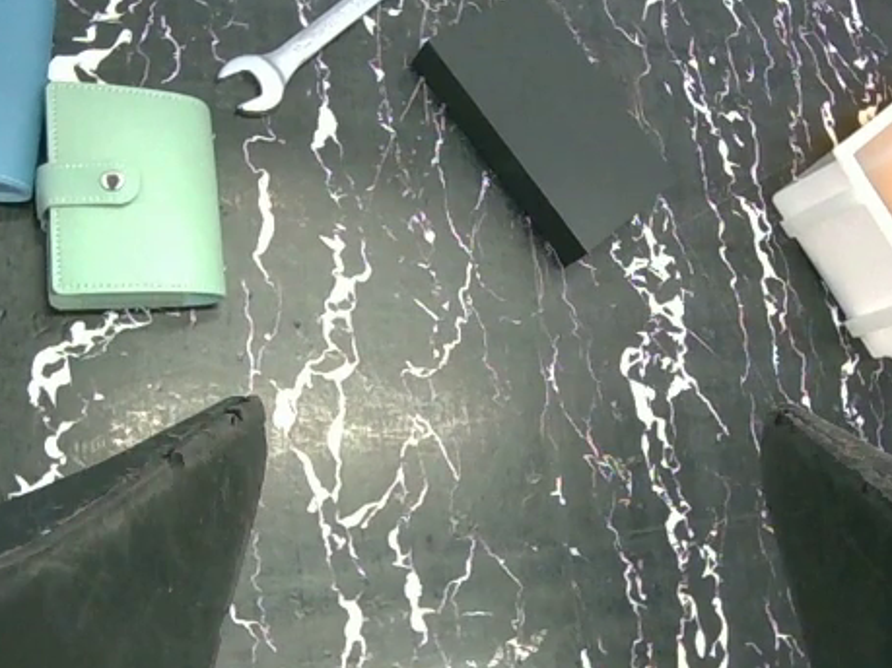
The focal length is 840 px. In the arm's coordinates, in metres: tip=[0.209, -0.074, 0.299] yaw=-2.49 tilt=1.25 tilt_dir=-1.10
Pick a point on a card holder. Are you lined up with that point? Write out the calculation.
Card holder: at (129, 171)
Going straight down, the gripper lands at: (216, 527)
Gap right in the image ≈ -0.062 m
Gap up in the image ≈ 0.157 m
Image right, in the arm's axes = (cos(yaw), sin(yaw)) = (cos(-2.49), sin(-2.49)) = (-0.795, -0.606)
Image up, in the arm's axes = (-sin(yaw), cos(yaw)) = (0.606, -0.795)
Move = gap right × image right + gap up × image up = -0.062 × (-0.795, -0.606) + 0.157 × (0.606, -0.795) = (0.144, -0.087) m
New position = tip + move = (0.209, -0.074) + (0.144, -0.087) = (0.353, -0.161) m
Distance to move = √(0.144² + (-0.087)²) = 0.168 m
Lined up (within 0.02 m)? 0.168 ≥ 0.02, so no
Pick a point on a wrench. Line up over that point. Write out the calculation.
Wrench: at (273, 68)
Going straight down, the gripper lands at: (216, 527)
Gap right in the image ≈ 0.000 m
Gap up in the image ≈ 0.247 m
Image right, in the arm's axes = (cos(yaw), sin(yaw)) = (cos(-2.49), sin(-2.49)) = (-0.795, -0.606)
Image up, in the arm's axes = (-sin(yaw), cos(yaw)) = (0.606, -0.795)
Move = gap right × image right + gap up × image up = 0.000 × (-0.795, -0.606) + 0.247 × (0.606, -0.795) = (0.150, -0.196) m
New position = tip + move = (0.209, -0.074) + (0.150, -0.196) = (0.359, -0.270) m
Distance to move = √(0.150² + (-0.196)²) = 0.247 m
Lined up before the move (within 0.02 m)? 0.247 ≥ 0.02, so no
